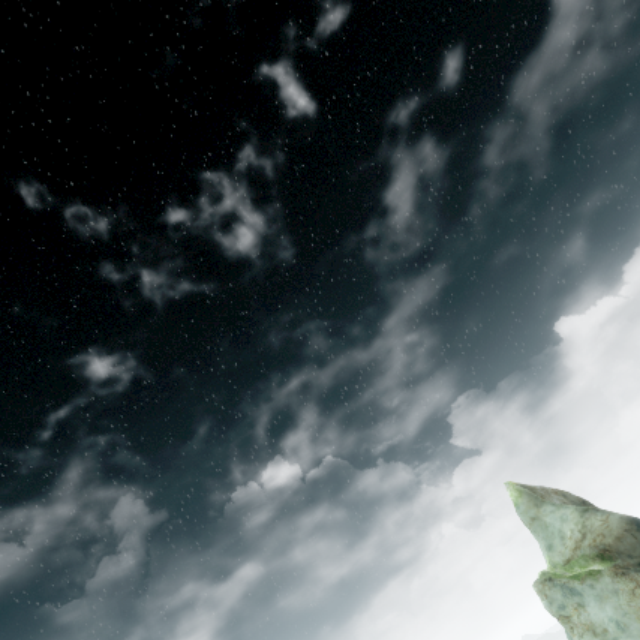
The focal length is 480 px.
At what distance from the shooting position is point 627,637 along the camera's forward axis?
2956cm

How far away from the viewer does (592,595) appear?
3176cm

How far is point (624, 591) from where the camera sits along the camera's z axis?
30819mm

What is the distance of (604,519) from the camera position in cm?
3416

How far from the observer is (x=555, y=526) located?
36.2 metres

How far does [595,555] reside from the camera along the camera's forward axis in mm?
33203

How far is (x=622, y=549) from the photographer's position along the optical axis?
32784mm

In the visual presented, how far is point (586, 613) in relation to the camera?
104ft

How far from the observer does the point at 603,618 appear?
1214 inches
